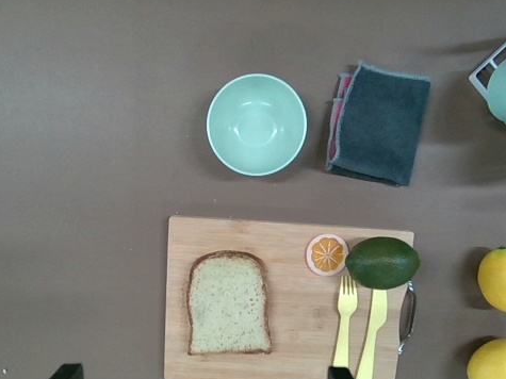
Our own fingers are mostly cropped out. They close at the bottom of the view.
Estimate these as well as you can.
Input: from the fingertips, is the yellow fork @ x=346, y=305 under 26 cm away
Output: No.
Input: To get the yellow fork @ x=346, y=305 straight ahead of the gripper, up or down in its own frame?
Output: Down.
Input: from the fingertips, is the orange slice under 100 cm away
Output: Yes.
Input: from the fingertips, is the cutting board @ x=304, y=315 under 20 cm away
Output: No.
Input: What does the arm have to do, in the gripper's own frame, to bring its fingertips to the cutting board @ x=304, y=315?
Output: 10.7 cm to the right, 11.0 cm down, 39.5 cm forward.
